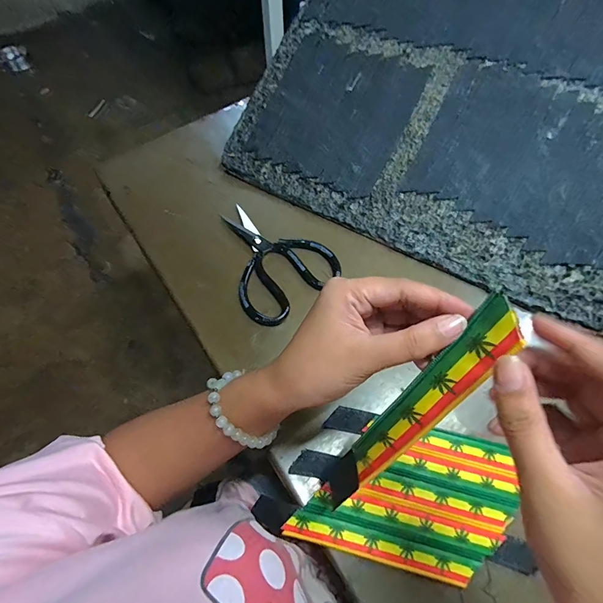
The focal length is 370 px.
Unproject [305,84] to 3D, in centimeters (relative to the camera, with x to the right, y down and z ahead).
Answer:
(0.6, -32.7, 55.7)

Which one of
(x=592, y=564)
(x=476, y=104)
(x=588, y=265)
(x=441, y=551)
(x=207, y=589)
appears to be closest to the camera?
(x=592, y=564)

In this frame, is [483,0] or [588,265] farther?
[483,0]

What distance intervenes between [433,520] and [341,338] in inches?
10.04

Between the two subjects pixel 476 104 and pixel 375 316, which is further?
pixel 476 104

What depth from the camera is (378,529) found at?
0.350m

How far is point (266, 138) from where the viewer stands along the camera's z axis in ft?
1.804

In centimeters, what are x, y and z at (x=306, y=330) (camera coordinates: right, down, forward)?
(0.3, 1.8, 22.7)

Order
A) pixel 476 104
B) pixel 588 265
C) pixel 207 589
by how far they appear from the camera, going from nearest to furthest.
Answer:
pixel 207 589 → pixel 588 265 → pixel 476 104

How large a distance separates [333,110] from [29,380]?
0.538m

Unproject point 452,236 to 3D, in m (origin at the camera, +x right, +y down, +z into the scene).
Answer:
(0.198, -0.085, 0.482)

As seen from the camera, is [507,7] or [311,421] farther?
[507,7]

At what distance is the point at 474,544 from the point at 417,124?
1.656 feet

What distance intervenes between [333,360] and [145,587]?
15.4 centimetres

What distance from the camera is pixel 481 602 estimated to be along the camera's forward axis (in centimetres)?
32.6

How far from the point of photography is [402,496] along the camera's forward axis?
1.192ft

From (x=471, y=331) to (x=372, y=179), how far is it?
0.364 m

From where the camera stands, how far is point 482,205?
482 mm

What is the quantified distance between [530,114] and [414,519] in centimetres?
52.5

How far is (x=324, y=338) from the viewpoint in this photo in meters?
0.219

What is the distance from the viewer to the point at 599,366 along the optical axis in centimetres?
16.3

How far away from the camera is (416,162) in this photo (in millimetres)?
507

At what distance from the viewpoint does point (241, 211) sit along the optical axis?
52.2 cm
